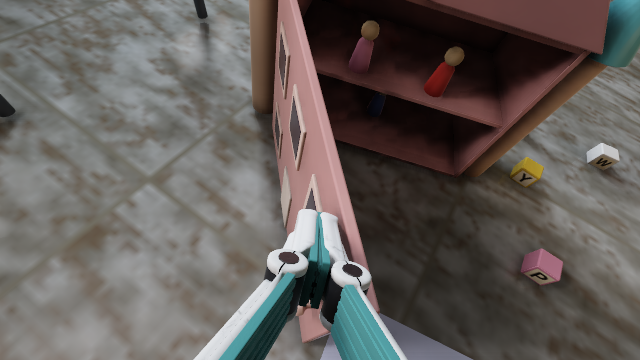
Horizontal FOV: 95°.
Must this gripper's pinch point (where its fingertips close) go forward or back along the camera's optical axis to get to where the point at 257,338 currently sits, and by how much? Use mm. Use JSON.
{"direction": "back", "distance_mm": 86}

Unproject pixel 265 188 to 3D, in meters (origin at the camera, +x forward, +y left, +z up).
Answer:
(0.471, 0.088, -0.014)

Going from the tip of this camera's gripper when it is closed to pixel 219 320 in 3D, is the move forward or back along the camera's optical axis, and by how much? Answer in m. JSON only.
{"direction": "forward", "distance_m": 0.196}

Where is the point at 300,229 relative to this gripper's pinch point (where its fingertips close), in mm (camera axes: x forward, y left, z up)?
(-18, 7, 9)

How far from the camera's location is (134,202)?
42.3 centimetres

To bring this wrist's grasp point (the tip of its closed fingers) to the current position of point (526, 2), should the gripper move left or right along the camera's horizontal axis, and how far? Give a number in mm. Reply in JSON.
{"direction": "right", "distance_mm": 213}

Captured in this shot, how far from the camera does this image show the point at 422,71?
18.56 inches

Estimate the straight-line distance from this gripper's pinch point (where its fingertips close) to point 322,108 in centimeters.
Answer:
9.5

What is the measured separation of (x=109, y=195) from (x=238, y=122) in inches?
8.99

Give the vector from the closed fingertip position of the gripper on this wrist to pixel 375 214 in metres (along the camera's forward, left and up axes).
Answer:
(0.312, -0.094, -0.022)

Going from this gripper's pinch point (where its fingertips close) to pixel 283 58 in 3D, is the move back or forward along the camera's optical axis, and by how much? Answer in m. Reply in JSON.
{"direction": "forward", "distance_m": 0.150}

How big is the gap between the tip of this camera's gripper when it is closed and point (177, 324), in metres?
0.288

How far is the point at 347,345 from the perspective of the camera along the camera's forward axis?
104 millimetres

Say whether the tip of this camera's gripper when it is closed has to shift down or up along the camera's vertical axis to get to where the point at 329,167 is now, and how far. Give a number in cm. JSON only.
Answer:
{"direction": "up", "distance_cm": 4.3}

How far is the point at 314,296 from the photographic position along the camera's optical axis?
129mm

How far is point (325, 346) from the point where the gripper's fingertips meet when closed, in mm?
266

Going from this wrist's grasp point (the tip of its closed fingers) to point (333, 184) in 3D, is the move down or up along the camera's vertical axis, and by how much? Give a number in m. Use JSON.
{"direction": "up", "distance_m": 0.032}

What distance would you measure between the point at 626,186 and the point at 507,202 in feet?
1.025

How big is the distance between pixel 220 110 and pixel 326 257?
479mm

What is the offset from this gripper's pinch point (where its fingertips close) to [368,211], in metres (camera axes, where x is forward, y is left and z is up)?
(0.313, -0.083, -0.017)
